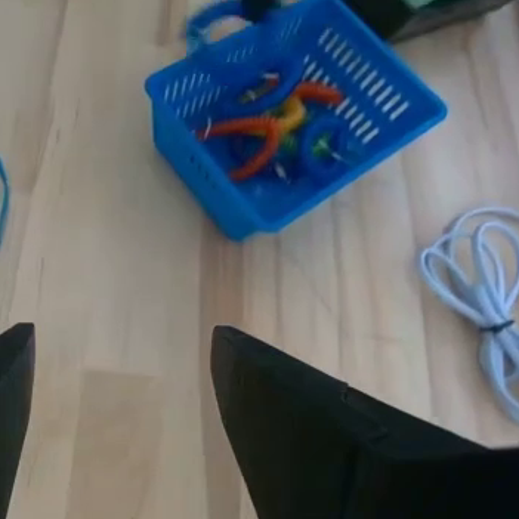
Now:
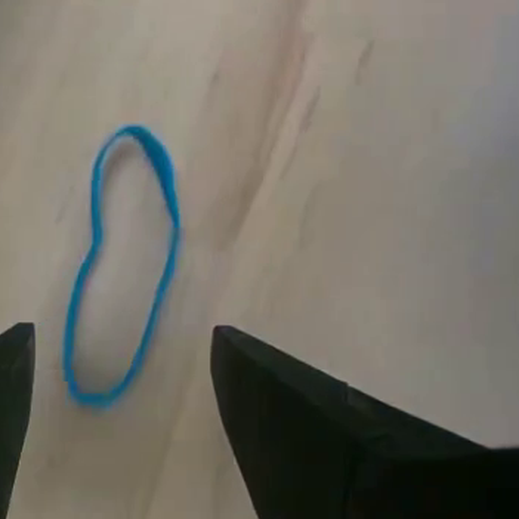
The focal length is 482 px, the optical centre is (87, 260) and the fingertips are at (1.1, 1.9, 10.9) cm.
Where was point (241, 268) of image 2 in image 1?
[36, 200]
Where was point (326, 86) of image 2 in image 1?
[63, 122]
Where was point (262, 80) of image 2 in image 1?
[36, 121]
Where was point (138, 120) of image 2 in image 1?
out of view
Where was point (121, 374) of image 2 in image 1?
out of view
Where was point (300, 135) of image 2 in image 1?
[55, 145]
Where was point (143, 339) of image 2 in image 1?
out of view
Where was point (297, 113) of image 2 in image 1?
[53, 135]
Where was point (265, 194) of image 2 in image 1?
[43, 170]
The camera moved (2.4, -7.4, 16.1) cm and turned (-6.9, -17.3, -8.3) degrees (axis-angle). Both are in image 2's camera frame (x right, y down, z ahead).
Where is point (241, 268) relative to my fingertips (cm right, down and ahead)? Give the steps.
Same point in image 1: (36, 200)
Lens distortion: small
Corrected for the turn = (36, 200) rotated by (6.9, 17.3, 8.3) degrees = (197, 142)
Disparity in y = 142 - 268 = -126 px
Pixels from centre = 142 - 260 = -118 px
Depth = (focal length * move down - pixels from centre * move ahead) / disparity = (482 * (-7.4) - (-118) * 16.1) / (-126) = (-3566.8 - (-1899.8)) / (-126) = -1667 / (-126) = 13.2 cm
Right of the camera = (x - centre x) * depth / focal length = (241 - 87) * 13.2 / 482 = 4.2 cm
Down from the camera = (y - centre y) * depth / focal length = (268 - 260) * 13.2 / 482 = 0.2 cm
Offset = (right, down, depth) - fingertips = (4.2, 0.2, 13.2) - (1.1, 1.9, 10.9) = (3.1, -1.7, 2.3) cm
Between the fingers? no
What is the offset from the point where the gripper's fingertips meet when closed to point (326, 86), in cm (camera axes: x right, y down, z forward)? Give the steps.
Same point in image 1: (63, 122)
Lens distortion: small
Corrected for the turn = (63, 122) rotated by (6.9, 17.3, 8.3) degrees = (240, 58)
Disparity in x = 240 - 326 = -86 px
Pixels from centre = 240 - 87 = 153 px
Depth = (focal length * move right - pixels from centre * move ahead) / disparity = (482 * 2.4 - 153 * 16.1) / (-86) = (1156.8 - 2463.3) / (-86) = -1306.5 / (-86) = 15.2 cm
Right of the camera = (x - centre x) * depth / focal length = (326 - 87) * 15.2 / 482 = 7.5 cm
Down from the camera = (y - centre y) * depth / focal length = (86 - 260) * 15.2 / 482 = -5.5 cm
Offset = (right, down, depth) - fingertips = (7.5, -5.5, 15.2) - (1.1, 1.9, 10.9) = (6.4, -7.4, 4.3) cm
Between the fingers? no
